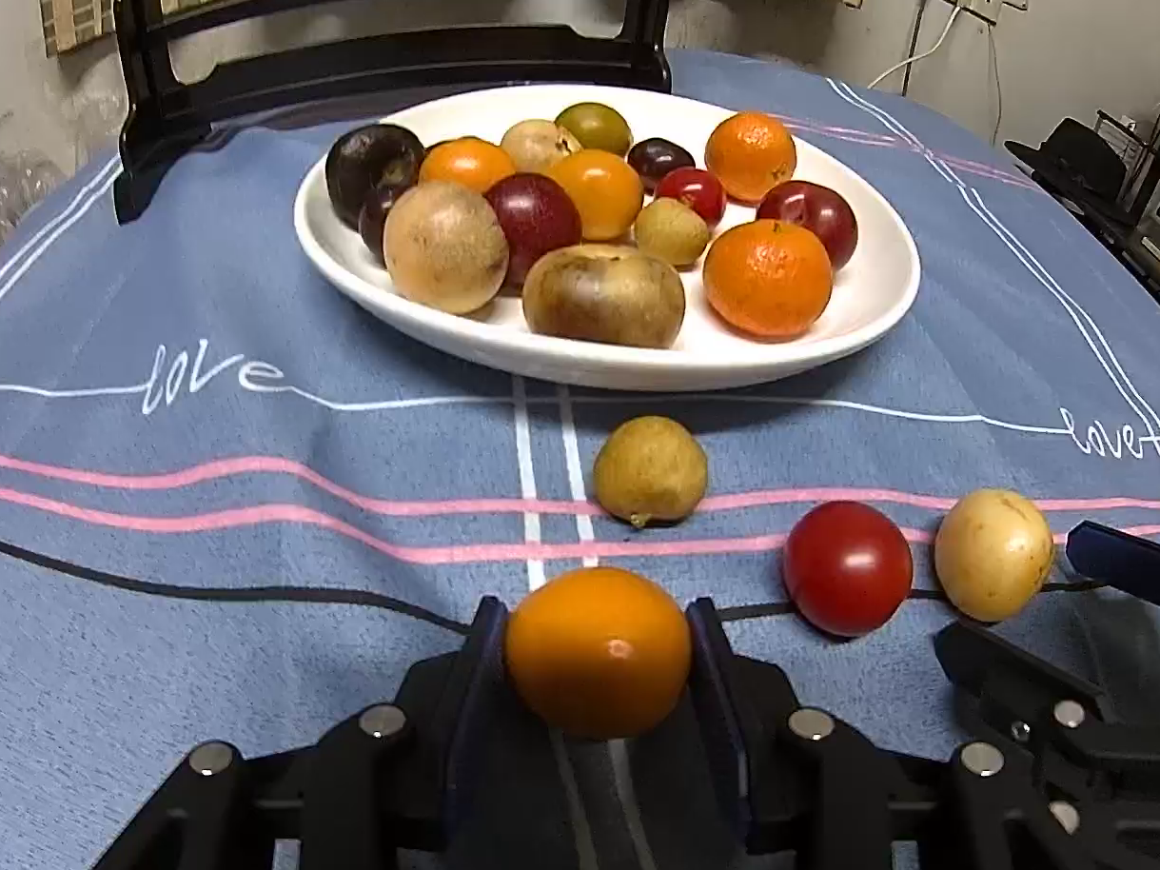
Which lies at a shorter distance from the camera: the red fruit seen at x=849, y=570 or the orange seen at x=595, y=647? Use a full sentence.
Comparing the red fruit seen at x=849, y=570 and the orange seen at x=595, y=647, the smaller distance from the camera belongs to the orange.
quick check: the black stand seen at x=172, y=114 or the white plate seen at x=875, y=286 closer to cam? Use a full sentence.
When the black stand seen at x=172, y=114 and the white plate seen at x=875, y=286 are compared by distance to the camera, the closer is the white plate.
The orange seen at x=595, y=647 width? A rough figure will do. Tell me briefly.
In reality, the orange seen at x=595, y=647 is 0.03 metres wide.
